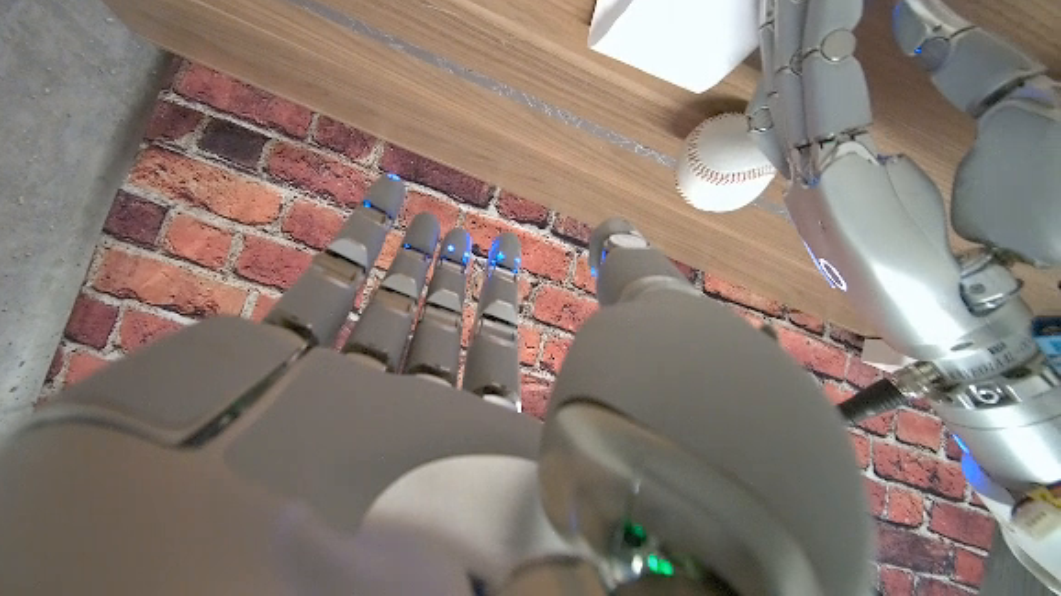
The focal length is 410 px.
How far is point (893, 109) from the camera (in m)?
0.278
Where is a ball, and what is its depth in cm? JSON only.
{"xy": [729, 164], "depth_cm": 30.9}
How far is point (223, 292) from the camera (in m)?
0.574
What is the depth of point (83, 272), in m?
0.549
